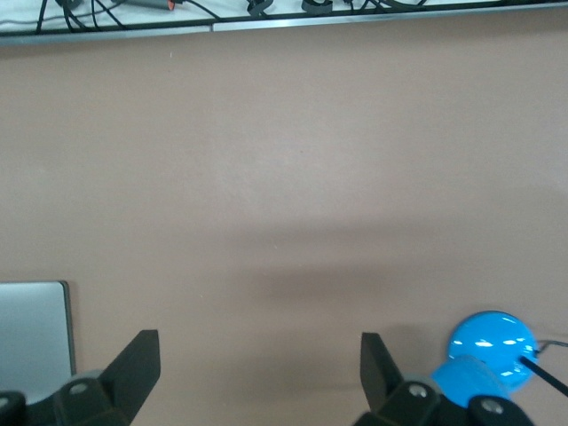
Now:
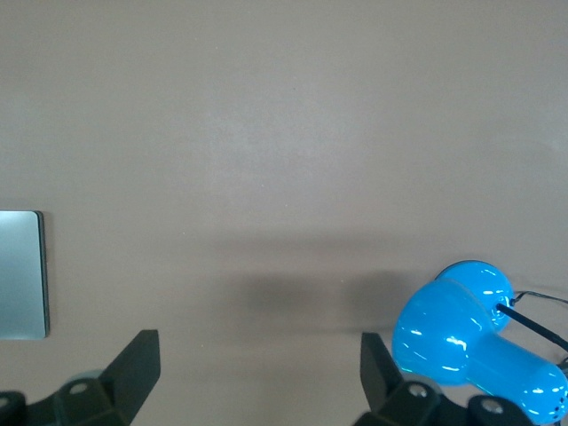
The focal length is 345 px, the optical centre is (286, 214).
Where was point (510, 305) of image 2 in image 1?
[534, 357]
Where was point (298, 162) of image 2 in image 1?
[310, 222]
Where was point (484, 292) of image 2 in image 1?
[504, 342]
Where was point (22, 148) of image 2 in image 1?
[46, 221]
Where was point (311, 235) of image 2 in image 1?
[326, 292]
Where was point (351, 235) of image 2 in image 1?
[365, 290]
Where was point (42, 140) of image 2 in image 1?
[64, 212]
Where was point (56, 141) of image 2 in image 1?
[77, 212]
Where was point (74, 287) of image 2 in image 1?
[99, 351]
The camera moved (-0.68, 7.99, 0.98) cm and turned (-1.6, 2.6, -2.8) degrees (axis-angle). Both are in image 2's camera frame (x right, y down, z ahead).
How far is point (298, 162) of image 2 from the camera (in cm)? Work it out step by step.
Same point in image 1: (310, 222)
Lens distortion: small
Without the rotation = (310, 222) rotated by (1.6, -2.6, 2.8) degrees = (294, 213)
Parallax in y = 213 - 162 = 51 px
Pixels from centre = 213 - 214 = -1 px
Depth = (focal length * move down - pixels from centre * move ahead) / parallax = (345 * 7.99 - (-1) * 0.98) / 51 = (2756.55 - (-0.98)) / 51 = 2757.53 / 51 = 54.1 cm
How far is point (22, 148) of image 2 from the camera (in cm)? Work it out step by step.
Same point in image 1: (46, 221)
Lens distortion: small
Without the rotation = (46, 221) rotated by (1.6, -2.6, 2.8) degrees = (22, 199)
Parallax in y = 199 - 148 = 51 px
Pixels from centre = 199 - 214 = -15 px
Depth = (focal length * move down - pixels from centre * move ahead) / parallax = (345 * 7.99 - (-15) * 0.98) / 51 = (2756.55 - (-14.7)) / 51 = 2771.25 / 51 = 54.3 cm
